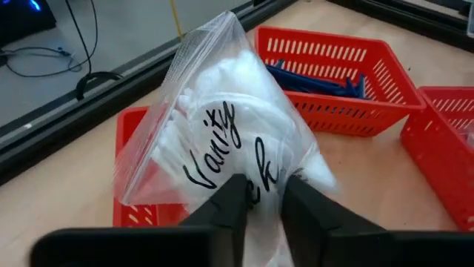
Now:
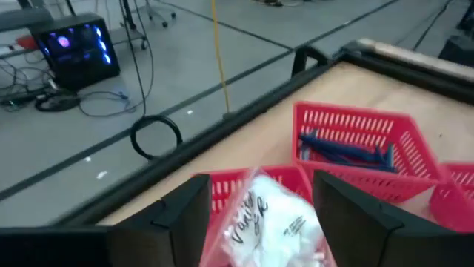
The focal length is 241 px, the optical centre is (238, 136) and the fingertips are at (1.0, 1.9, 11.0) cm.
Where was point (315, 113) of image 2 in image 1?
[281, 40]
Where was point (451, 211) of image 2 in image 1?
[427, 142]
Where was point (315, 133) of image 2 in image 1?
[281, 65]
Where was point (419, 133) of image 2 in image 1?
[395, 59]
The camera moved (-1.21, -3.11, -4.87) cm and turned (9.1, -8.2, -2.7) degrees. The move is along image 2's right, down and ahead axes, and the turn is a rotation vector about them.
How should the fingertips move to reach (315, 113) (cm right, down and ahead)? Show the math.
Same point in image 1: (281, 40)
Lens distortion: small
Corrected for the turn = (281, 40) rotated by (-9.1, 8.2, 2.7) degrees = (318, 82)
Disparity in y = 82 − 113 = -31 px
Pixels from centre = 82 − 136 = -54 px
Depth = (focal length × move down − pixels from centre × move ahead) ÷ disparity = (241 × (-3.11) − (-54) × (-4.87)) ÷ (-31) = (-749.51 − 262.98) ÷ (-31) = -1012.49 ÷ (-31) = 32.7 cm
Right of the camera = (x − centre x) × depth ÷ focal length = (315 − 238) × 32.7 ÷ 241 = 10.4 cm
Down from the camera = (y − centre y) × depth ÷ focal length = (113 − 136) × 32.7 ÷ 241 = -3.1 cm
From the fingertips = (right, down, depth) − fingertips = (10.4, -3.1, 32.7) − (1.0, 1.9, 11.0) = (9.4, -5.0, 21.7) cm
If I closed now, would that point be between the fingertips? no
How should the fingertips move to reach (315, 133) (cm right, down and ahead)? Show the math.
Same point in image 1: (281, 65)
Lens distortion: small
Corrected for the turn = (281, 65) rotated by (-9.1, 8.2, 2.7) degrees = (318, 106)
Disparity in y = 106 − 133 = -27 px
Pixels from centre = 106 − 136 = -30 px
Depth = (focal length × move down − pixels from centre × move ahead) ÷ disparity = (241 × (-3.11) − (-30) × (-4.87)) ÷ (-27) = (-749.51 − 146.1) ÷ (-27) = -895.61 ÷ (-27) = 33.2 cm
Right of the camera = (x − centre x) × depth ÷ focal length = (315 − 238) × 33.2 ÷ 241 = 10.6 cm
Down from the camera = (y − centre y) × depth ÷ focal length = (133 − 136) × 33.2 ÷ 241 = -0.4 cm
From the fingertips = (right, down, depth) − fingertips = (10.6, -0.4, 33.2) − (1.0, 1.9, 11.0) = (9.6, -2.3, 22.2) cm
If I closed now, would that point be between the fingertips? no
